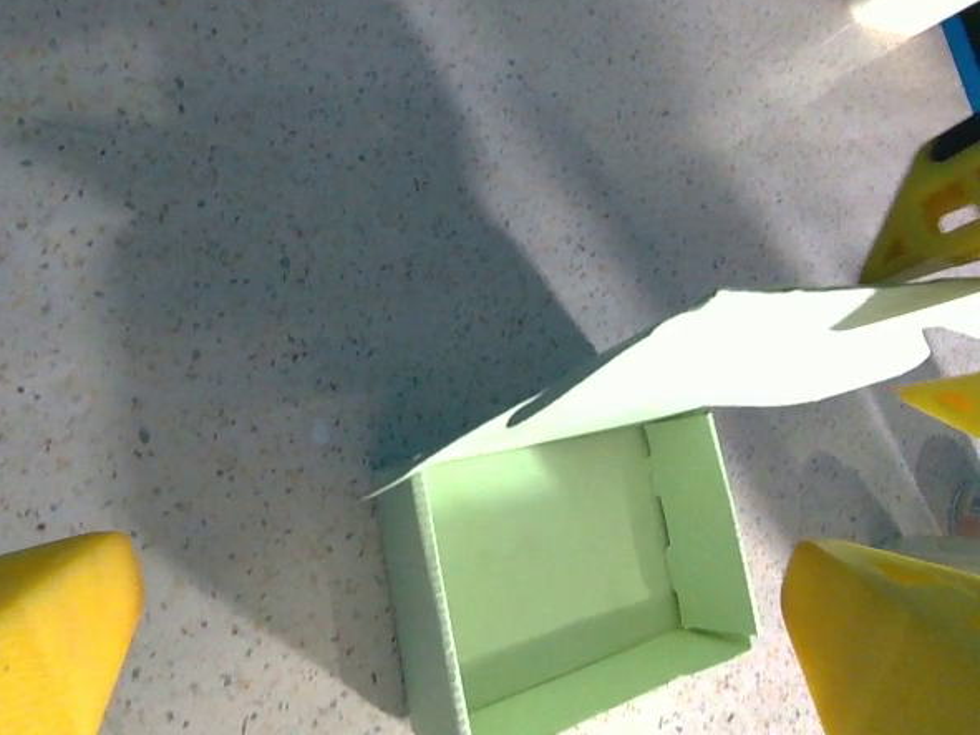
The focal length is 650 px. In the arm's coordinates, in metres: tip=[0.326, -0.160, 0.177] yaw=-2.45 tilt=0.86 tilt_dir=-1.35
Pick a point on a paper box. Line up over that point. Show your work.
Paper box: pixel (566, 564)
Going straight down, the gripper lands at: (248, 537)
Offset right in the picture ≈ 0.140 m
Offset up in the picture ≈ -0.012 m
Picture right, in the arm's axes = (cos(yaw), sin(yaw)) = (cos(-2.45), sin(-2.45)) = (-0.770, -0.638)
Picture up, in the arm's axes = (-sin(yaw), cos(yaw)) = (0.638, -0.770)
Move = offset right × picture right + offset up × picture up = 0.140 × (-0.770, -0.638) + (-0.012) × (0.638, -0.770) = (-0.115, -0.080) m
Goal = tip + move = (0.326, -0.160) + (-0.115, -0.080) = (0.211, -0.240) m
Length of the move = √((-0.115)² + (-0.080)²) = 0.140 m
Lined up before moving (within 0.02 m)? 0.140 ≥ 0.02, so no
